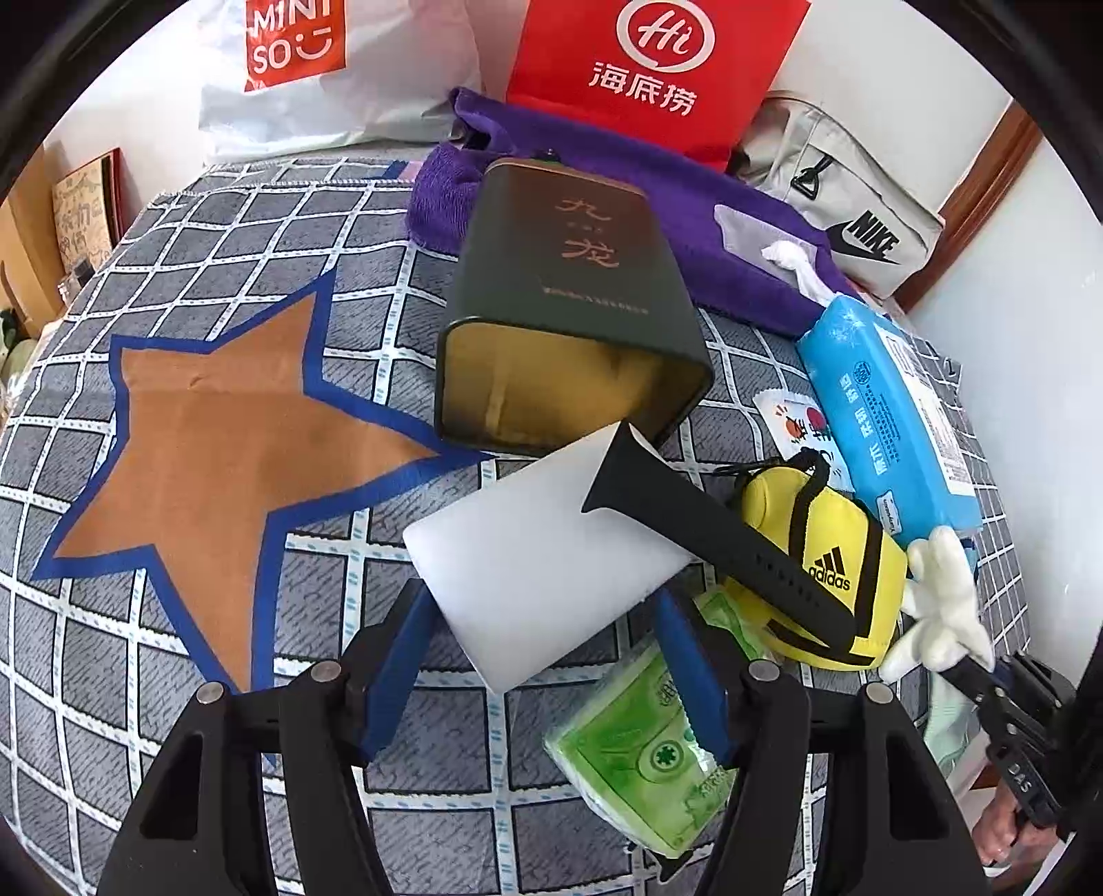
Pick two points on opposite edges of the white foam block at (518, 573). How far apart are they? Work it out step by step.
Actual span ≈ 5.5 cm
Opposite edges: (444, 616), (622, 515)
Span in pixels = sqrt((622 - 444)^2 + (616 - 515)^2) = 205 px
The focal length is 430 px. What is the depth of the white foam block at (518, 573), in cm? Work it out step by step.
Distance = focal length * actual span / span in pixels = 430 * 5.5 / 205 = 11.5 cm
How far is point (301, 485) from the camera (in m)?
0.126
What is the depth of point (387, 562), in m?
0.123
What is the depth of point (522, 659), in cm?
10.1
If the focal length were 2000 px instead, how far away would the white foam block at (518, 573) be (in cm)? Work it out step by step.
Distance = focal length * actual span / span in pixels = 2000 * 5.5 / 205 = 53.7 cm
